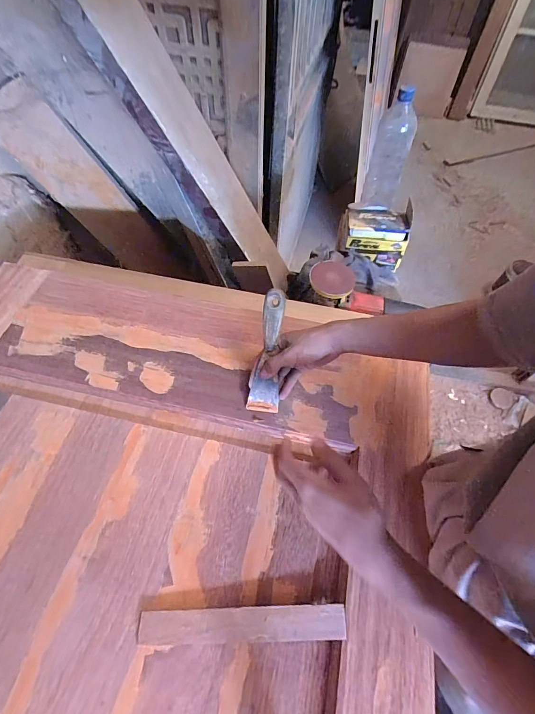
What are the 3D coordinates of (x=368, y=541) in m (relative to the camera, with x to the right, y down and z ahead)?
(0.088, 0.160, 0.309)

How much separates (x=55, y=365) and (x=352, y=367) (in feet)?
1.612

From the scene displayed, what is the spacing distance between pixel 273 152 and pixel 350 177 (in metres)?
1.703

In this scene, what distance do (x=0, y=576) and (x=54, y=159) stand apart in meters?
0.916

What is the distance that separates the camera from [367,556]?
1.010 ft

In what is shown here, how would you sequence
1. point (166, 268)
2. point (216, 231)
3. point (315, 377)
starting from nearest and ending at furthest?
point (315, 377) → point (216, 231) → point (166, 268)

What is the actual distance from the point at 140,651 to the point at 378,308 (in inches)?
26.36

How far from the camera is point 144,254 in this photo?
1.104 m

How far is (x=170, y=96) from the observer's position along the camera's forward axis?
716mm

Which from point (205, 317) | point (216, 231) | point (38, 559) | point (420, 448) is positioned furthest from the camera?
point (216, 231)

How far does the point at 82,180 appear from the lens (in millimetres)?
940

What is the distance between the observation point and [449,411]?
5.068ft

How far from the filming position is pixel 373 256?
0.834 meters

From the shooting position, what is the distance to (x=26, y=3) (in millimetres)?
690

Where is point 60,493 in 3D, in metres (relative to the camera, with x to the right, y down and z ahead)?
(-0.282, 0.186, 0.485)

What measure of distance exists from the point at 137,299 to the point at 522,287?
0.584m

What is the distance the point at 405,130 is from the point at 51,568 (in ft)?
3.220

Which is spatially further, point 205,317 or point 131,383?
point 205,317

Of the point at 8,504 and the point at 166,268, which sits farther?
the point at 166,268

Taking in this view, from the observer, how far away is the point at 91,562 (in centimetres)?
44.2

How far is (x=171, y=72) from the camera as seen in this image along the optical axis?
28.10 inches

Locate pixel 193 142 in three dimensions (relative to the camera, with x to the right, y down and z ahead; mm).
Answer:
(-162, -471, 778)

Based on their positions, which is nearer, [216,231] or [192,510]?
[192,510]
